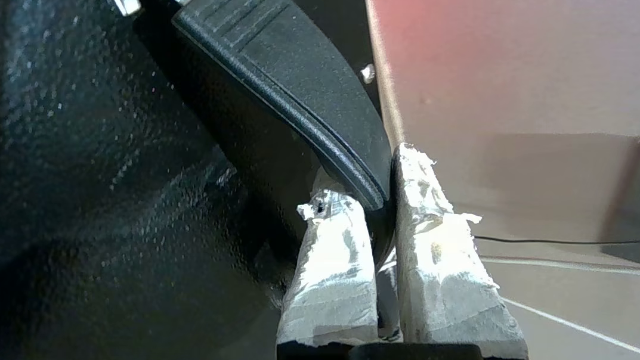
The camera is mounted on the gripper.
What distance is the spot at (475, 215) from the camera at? 50.1 centimeters
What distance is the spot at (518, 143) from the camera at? 38.3 centimeters
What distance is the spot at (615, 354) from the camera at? 55.7 centimeters
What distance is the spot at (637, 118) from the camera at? 30.0 centimeters
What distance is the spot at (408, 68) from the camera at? 39.2 centimeters
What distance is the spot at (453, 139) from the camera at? 42.8 centimeters
